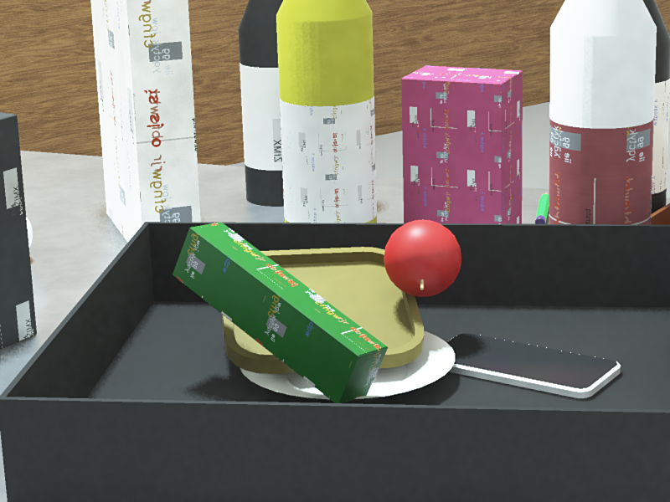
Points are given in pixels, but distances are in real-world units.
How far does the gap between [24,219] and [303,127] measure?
282 millimetres

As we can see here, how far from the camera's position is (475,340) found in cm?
126.5

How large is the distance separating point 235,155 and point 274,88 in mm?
2774

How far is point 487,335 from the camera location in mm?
1298

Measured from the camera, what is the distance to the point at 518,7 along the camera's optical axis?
491.7cm

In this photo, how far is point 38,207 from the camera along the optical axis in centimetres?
172.4

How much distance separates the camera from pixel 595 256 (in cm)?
134.3

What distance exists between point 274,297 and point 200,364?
5.51 inches

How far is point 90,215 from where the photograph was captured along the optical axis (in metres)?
1.689

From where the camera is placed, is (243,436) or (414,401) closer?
(243,436)

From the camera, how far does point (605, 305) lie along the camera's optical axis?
135.5 cm

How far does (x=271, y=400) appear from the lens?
118.0 cm

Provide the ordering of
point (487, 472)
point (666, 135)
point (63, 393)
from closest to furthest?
1. point (487, 472)
2. point (63, 393)
3. point (666, 135)

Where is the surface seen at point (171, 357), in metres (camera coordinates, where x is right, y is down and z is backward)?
(-0.131, 0.085, -1.271)

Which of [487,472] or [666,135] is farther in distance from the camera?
[666,135]

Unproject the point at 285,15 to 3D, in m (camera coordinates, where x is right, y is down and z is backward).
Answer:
(-0.045, -0.213, -1.437)

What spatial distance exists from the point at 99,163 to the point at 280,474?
38.21 inches

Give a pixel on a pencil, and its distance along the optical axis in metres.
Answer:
(542, 209), 1.622 metres
